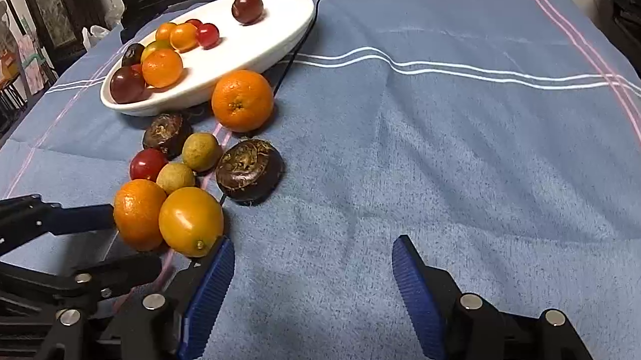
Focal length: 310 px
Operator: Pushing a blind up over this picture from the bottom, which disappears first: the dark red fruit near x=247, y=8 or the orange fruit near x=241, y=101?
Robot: the orange fruit
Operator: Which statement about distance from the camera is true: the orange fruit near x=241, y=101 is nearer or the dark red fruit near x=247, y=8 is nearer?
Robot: the orange fruit is nearer
